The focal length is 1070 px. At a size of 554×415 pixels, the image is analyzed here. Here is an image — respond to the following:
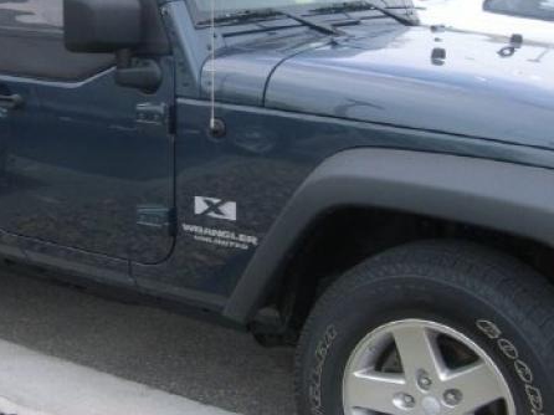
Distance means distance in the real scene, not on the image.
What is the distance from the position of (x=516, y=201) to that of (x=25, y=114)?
74.4 inches

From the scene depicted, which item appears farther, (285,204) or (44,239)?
(44,239)

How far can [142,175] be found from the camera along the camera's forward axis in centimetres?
358

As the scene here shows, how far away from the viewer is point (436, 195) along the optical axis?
288cm

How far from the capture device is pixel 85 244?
12.5 feet

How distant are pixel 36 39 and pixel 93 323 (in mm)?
1649

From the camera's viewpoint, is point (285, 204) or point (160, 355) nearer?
point (285, 204)

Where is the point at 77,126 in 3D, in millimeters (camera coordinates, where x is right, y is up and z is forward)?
(-698, 285, 3695)

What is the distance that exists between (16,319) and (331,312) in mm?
2402

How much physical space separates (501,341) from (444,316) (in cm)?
17

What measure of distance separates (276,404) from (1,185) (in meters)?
1.35

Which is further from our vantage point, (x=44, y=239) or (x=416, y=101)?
(x=44, y=239)

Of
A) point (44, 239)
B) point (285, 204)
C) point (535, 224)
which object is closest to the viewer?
point (535, 224)

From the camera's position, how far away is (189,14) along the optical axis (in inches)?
136

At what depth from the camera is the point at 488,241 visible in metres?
3.10

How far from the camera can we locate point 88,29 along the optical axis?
3212 millimetres

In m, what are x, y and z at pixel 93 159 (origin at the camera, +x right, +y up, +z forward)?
(-0.64, 0.17, 3.69)

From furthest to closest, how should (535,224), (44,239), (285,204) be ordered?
(44,239), (285,204), (535,224)

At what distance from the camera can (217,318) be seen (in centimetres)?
369

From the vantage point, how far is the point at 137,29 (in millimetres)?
3364

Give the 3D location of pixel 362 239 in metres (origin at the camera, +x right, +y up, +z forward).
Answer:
(0.27, -0.10, 3.41)

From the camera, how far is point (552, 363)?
280cm

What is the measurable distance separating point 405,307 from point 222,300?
0.75 m
